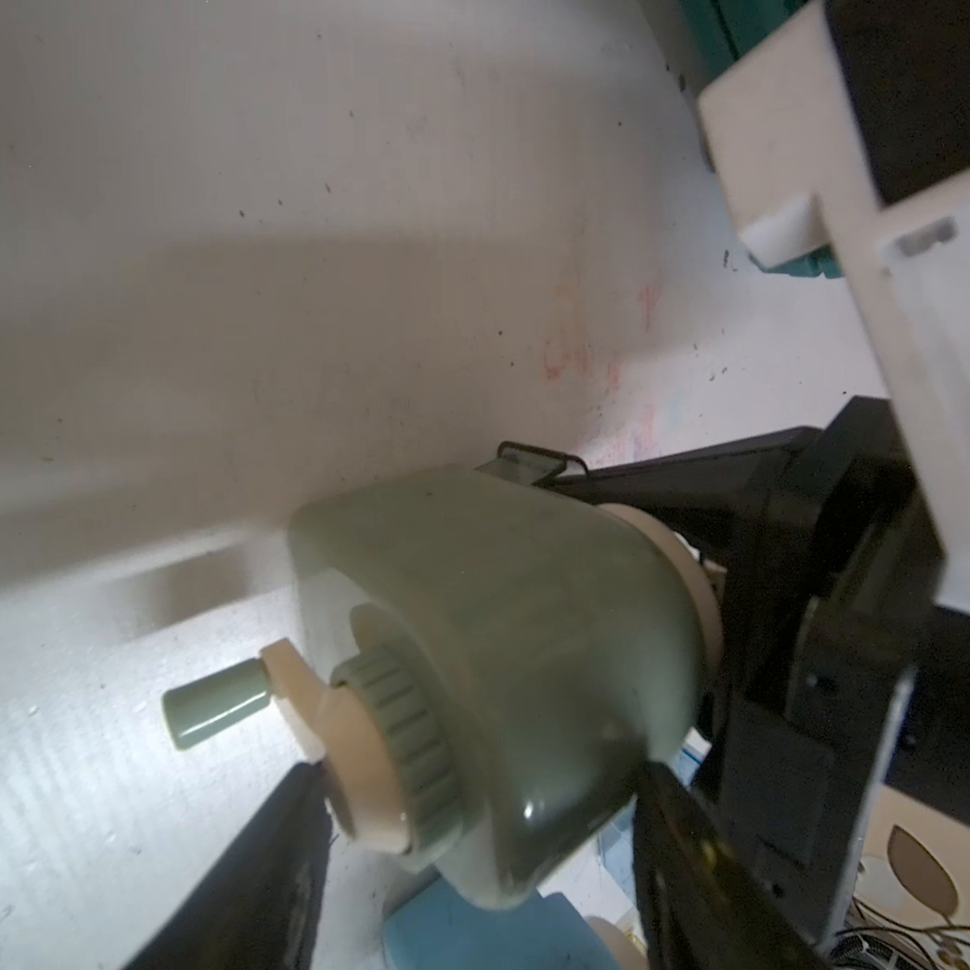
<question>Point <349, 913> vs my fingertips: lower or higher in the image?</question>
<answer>Point <349, 913> is lower in the image.</answer>
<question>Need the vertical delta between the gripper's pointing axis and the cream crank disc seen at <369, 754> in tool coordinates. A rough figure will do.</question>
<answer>A correction of 0.02 m up.</answer>
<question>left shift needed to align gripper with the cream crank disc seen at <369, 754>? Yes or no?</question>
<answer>Yes.</answer>
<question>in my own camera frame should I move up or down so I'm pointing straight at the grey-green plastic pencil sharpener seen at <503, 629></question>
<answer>Go up.</answer>
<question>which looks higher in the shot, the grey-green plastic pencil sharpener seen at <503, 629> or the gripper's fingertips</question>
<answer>The grey-green plastic pencil sharpener seen at <503, 629> is higher in the shot.</answer>
